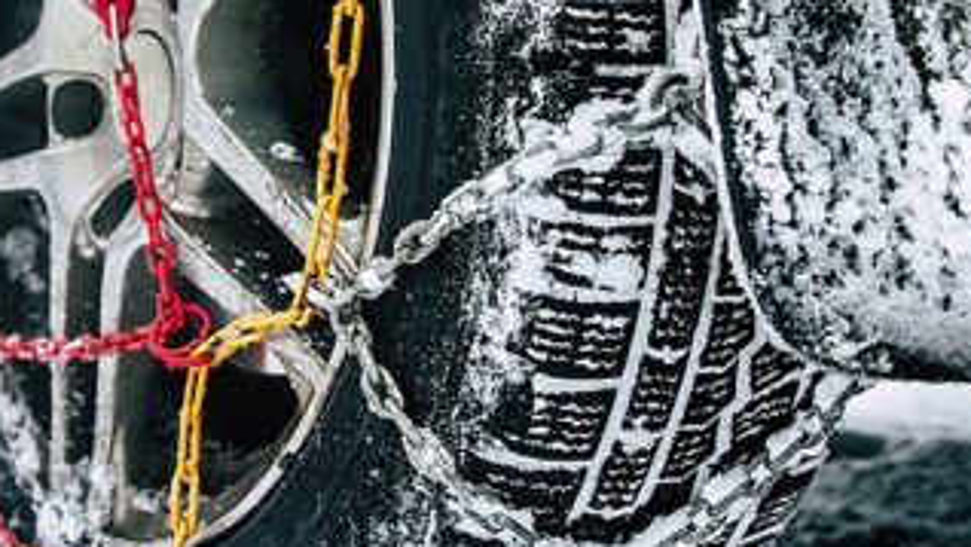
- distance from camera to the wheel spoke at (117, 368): 121cm
